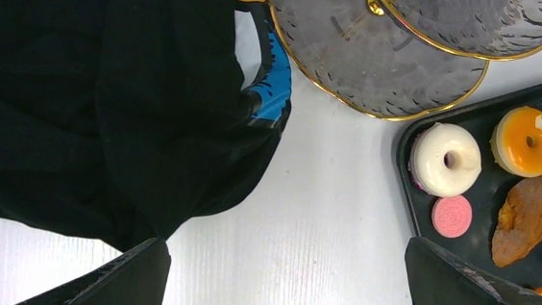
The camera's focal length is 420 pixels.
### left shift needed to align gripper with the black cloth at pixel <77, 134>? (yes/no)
yes

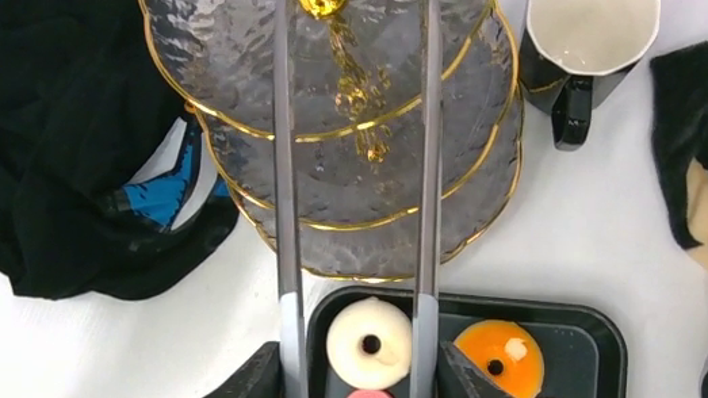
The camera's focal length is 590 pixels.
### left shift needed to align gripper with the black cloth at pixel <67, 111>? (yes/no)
yes

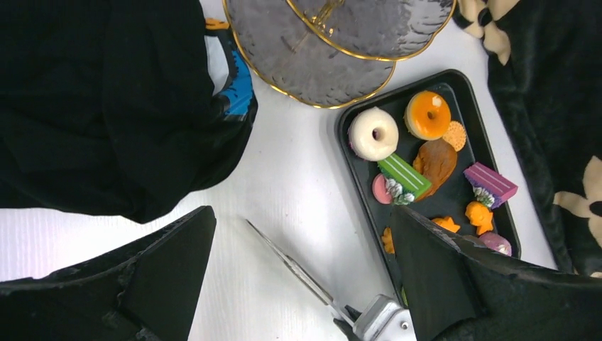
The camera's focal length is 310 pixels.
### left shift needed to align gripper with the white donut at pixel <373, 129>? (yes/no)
no

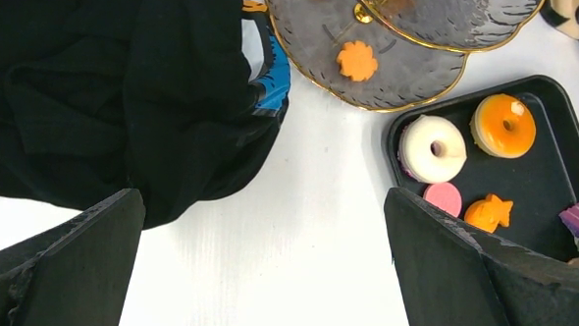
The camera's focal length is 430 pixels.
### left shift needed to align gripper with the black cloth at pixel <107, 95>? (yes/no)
yes

